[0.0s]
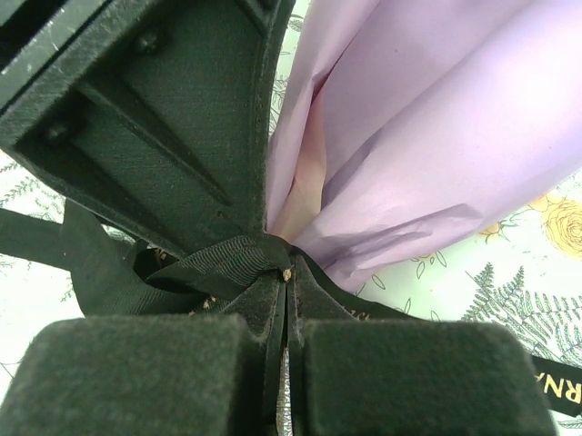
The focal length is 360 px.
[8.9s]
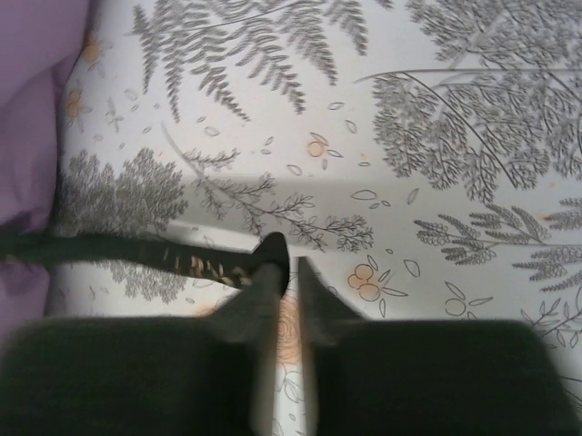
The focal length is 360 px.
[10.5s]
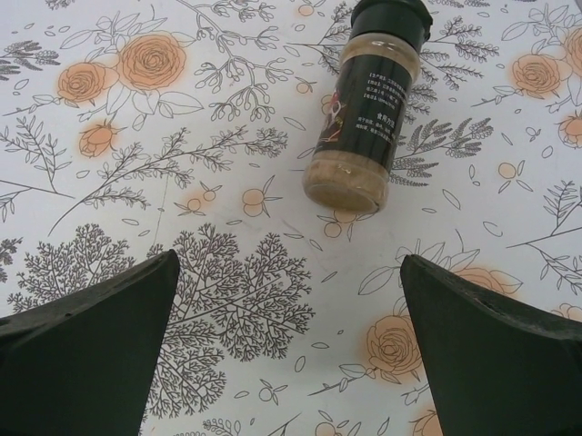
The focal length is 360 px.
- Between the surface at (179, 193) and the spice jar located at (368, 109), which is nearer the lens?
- the spice jar located at (368, 109)
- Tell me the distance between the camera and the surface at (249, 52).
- 0.208 metres
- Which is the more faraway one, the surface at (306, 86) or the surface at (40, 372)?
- the surface at (306, 86)
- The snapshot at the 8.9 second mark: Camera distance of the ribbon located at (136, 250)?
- 0.208 metres
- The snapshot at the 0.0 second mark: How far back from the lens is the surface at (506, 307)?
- 0.201 metres
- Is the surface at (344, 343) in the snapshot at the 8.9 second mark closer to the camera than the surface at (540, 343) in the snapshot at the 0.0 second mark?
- yes
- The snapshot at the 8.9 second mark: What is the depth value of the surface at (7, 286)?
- 0.212 metres
